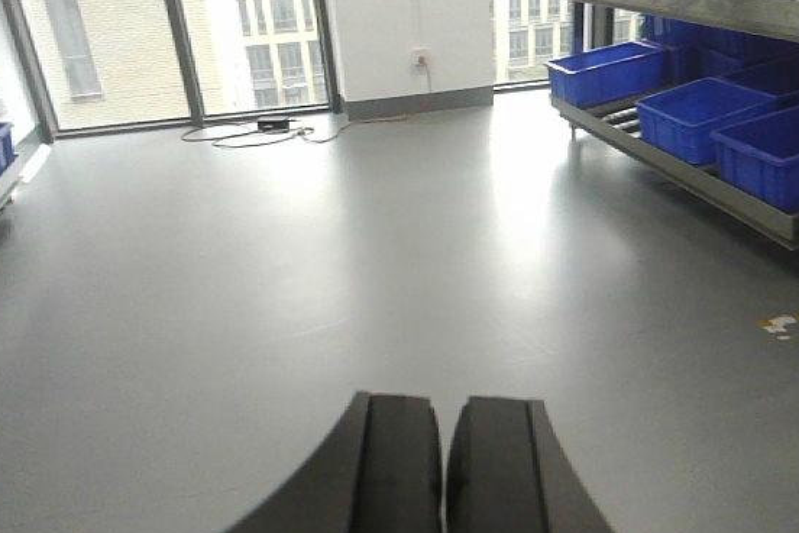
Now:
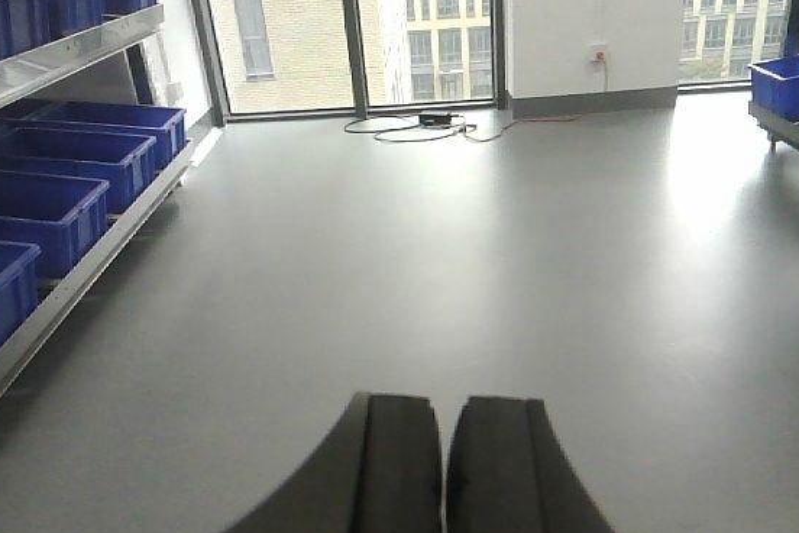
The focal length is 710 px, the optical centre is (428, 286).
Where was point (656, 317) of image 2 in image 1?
[481, 278]
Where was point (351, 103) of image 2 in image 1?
[186, 114]
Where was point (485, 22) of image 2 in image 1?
[318, 33]
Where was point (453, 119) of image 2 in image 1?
[291, 123]
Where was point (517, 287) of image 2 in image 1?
[361, 265]
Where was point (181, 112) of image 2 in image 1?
[7, 126]
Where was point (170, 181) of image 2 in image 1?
[1, 196]
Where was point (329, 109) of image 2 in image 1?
[164, 120]
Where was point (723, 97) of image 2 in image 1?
[531, 94]
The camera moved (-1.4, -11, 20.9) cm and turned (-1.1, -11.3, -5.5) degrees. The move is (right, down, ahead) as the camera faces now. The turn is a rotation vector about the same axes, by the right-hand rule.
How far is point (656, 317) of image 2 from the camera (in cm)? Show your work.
Match in image 1: (481, 278)
Lens distortion: small
Corrected for the turn = (481, 278) rotated by (1.1, 11.3, 5.5) degrees = (627, 276)
Parallax in y = 276 - 317 = -41 px
Pixels from centre = 276 - 286 = -10 px
Depth = (focal length × move down - pixels from centre × move ahead) / parallax = (710 × (-11) - (-10) × 20.9) / (-41) = (-7810 - (-209)) / (-41) = -7601 / (-41) = 185.4 cm
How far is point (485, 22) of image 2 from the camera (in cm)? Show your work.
Match in image 1: (318, 33)
Lens distortion: small
Corrected for the turn = (318, 33) rotated by (1.1, 11.3, 5.5) degrees = (484, 17)
Parallax in y = 17 - 22 = -5 px, too small to triangulate
Estimated depth ≈ 376.6 cm
